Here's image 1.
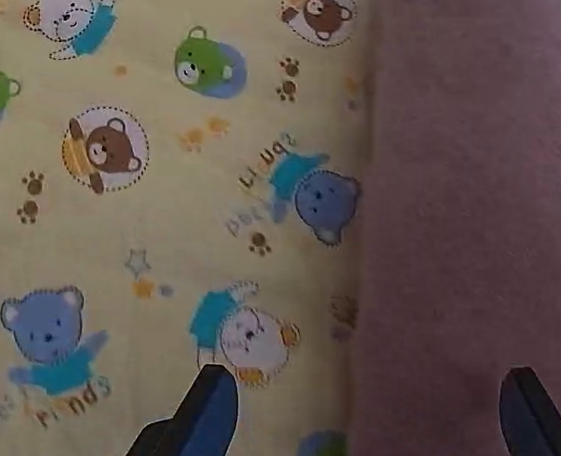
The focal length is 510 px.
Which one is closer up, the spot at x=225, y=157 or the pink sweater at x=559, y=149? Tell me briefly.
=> Pretty sure it's the pink sweater at x=559, y=149.
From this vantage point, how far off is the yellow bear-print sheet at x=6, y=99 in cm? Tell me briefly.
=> Maybe 16.9 cm.
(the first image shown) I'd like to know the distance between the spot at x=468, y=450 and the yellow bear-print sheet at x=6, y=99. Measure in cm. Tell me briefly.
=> Roughly 19.9 cm.
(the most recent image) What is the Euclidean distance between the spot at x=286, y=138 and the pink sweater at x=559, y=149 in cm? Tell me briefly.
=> roughly 10.1 cm
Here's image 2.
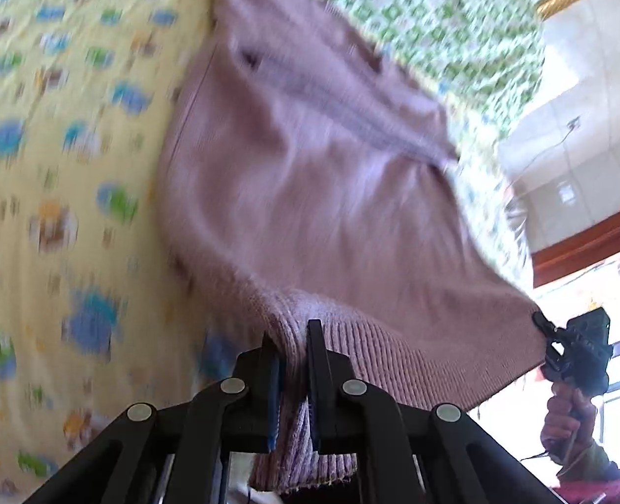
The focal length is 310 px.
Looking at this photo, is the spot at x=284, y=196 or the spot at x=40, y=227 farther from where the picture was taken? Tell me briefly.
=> My answer is the spot at x=284, y=196.
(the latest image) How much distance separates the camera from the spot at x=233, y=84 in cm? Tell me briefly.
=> Roughly 25.1 cm from the viewpoint.
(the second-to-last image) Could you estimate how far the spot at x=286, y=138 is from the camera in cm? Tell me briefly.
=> Roughly 19.5 cm.
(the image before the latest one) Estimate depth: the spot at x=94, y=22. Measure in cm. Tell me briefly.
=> 18.2 cm.
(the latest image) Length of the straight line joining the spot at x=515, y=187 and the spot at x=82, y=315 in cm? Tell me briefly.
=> Roughly 252.3 cm.
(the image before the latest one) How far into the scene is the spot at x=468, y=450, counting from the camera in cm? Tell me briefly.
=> That's 13.4 cm.
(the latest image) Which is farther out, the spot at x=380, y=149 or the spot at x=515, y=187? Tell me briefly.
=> The spot at x=515, y=187 is more distant.
